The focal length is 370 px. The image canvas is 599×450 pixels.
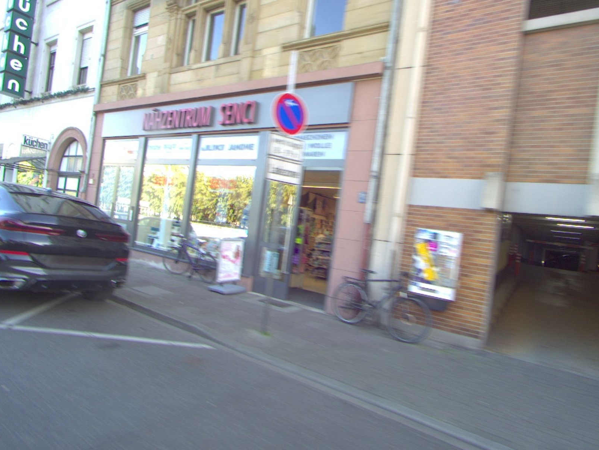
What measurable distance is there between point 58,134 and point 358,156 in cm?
1292

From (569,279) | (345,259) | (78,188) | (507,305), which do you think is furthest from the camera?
(78,188)

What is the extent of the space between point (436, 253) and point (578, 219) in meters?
2.01

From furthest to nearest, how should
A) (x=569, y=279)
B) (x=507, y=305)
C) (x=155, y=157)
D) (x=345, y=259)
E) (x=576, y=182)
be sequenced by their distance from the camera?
(x=569, y=279), (x=155, y=157), (x=507, y=305), (x=345, y=259), (x=576, y=182)

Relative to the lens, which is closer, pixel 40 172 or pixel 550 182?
pixel 550 182

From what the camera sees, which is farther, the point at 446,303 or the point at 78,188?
the point at 78,188

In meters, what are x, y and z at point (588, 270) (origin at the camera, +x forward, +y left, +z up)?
(14.52, -11.79, -1.79)

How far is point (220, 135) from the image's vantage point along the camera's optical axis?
9.37 m

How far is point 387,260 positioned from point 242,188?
8107mm

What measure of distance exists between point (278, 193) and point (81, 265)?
8.07 metres

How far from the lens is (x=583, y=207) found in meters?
5.03

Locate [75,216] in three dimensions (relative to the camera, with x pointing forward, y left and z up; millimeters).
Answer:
(5574, 3286, 112)

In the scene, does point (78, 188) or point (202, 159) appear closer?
point (202, 159)

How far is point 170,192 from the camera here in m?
10.8

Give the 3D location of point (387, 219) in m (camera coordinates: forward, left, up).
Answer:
(6.54, -1.58, 0.09)

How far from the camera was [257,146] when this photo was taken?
8901mm

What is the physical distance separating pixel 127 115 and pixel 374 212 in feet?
29.1

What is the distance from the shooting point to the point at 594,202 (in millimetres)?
4727

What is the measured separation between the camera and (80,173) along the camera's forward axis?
13.7 meters

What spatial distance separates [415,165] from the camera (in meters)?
6.39

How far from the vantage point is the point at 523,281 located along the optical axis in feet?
37.7

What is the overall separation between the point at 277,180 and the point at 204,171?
8.42 meters

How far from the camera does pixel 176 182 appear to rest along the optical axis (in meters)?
10.9
